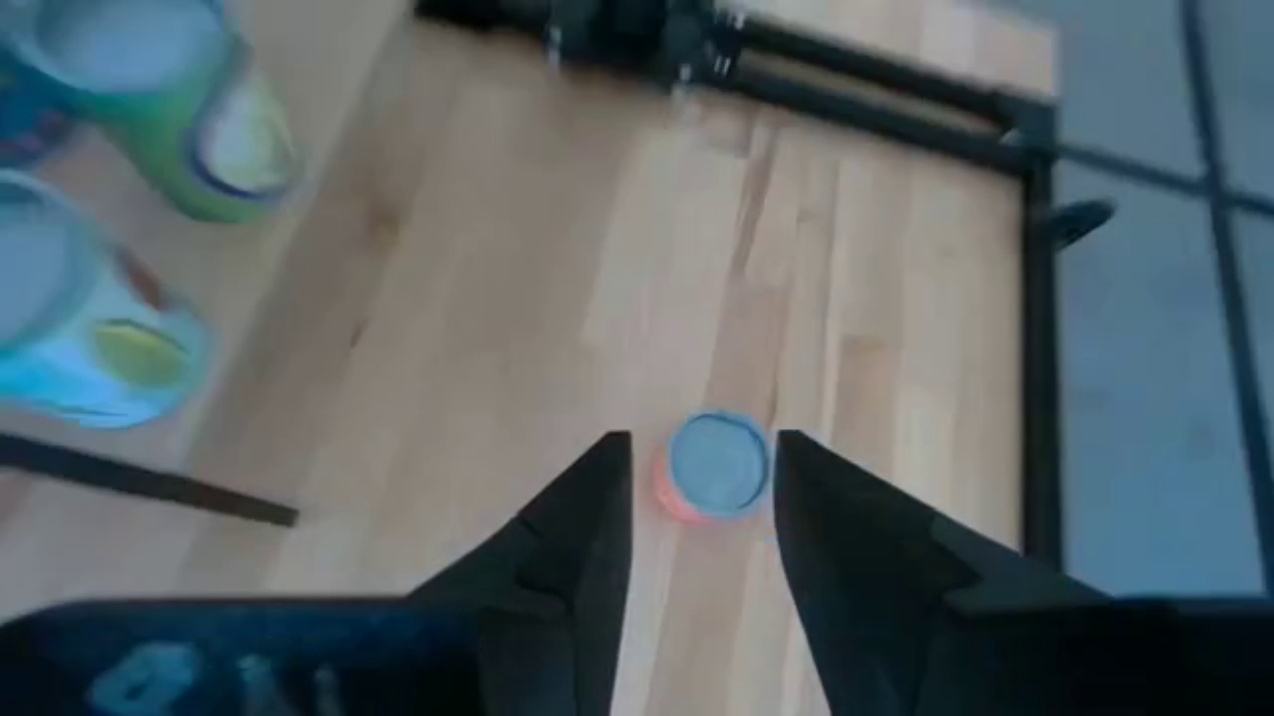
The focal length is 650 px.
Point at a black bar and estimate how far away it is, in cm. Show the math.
Pixel: (749, 80)
Edge pixels: (727, 75), (1027, 164)
Size in the image = sqrt((1027 - 727)**2 + (164 - 75)**2) = 313 px
Real size ~ 27.1 cm
Depth = focal length * real size / size in the image = 650 * 27.1 / 313 = 56.3 cm
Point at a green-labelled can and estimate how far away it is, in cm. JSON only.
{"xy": [148, 66], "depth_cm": 22.0}
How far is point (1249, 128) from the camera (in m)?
1.868
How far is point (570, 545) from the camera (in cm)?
6.6
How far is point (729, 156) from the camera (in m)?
0.526
